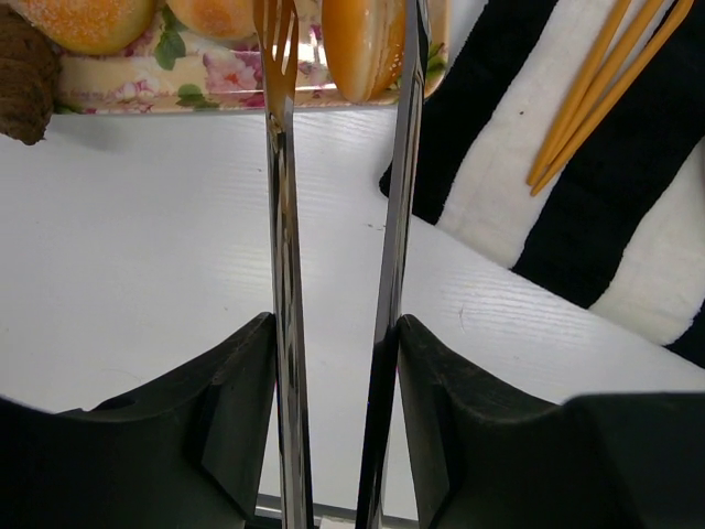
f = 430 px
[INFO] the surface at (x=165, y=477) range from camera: 6.1 cm.
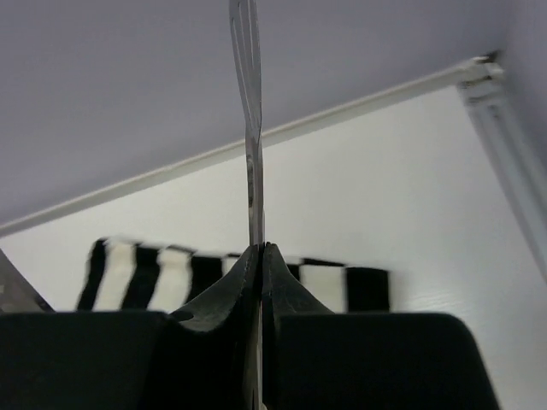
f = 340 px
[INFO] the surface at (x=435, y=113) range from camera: 45.7 cm.
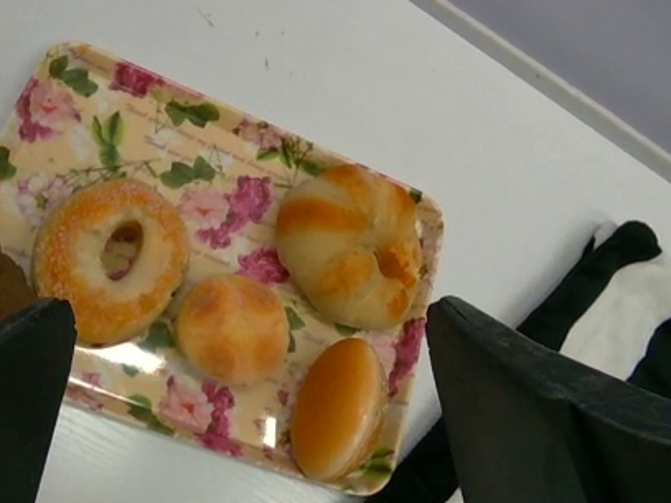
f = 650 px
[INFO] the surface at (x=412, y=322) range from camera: 44.5 cm.
